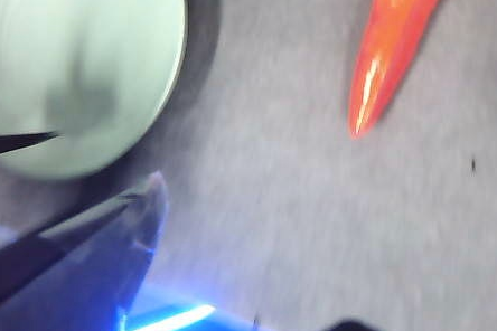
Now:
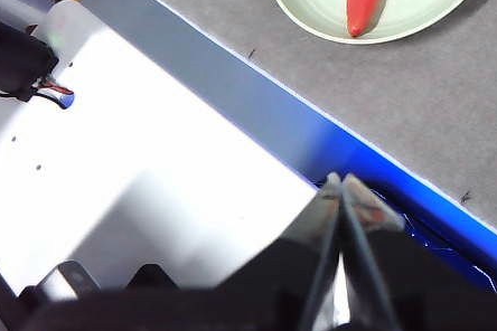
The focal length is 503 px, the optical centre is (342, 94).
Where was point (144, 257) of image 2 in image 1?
out of view
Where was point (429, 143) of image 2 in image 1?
[206, 269]
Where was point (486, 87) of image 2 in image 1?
[241, 186]
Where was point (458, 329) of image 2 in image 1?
on the gripper
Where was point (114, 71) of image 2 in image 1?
out of view
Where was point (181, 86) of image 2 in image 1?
out of view
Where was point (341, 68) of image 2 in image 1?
hidden
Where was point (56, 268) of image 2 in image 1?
out of view
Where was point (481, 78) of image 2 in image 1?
[234, 177]
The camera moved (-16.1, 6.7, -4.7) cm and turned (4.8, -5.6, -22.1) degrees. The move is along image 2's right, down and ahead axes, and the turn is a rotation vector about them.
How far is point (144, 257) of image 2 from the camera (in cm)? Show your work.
Match in image 1: out of view, so can't triangulate
Depth ≈ 42.0 cm
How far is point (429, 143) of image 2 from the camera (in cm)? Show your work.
Match in image 1: (206, 269)
Lens distortion: small
Without the rotation = (206, 269) rotated by (-4.8, 5.6, 22.1) degrees = (190, 255)
Shift in x = 190 − 429 = -239 px
Pixels from centre = 190 − 342 = -152 px
Depth = (focal length × move right − pixels from centre × move ahead) ÷ shift = (503 × (-16.1) − (-152) × (-4.7)) ÷ (-239) = (-8098.3 − 714.4) ÷ (-239) = -8812.7 ÷ (-239) = 36.9 cm
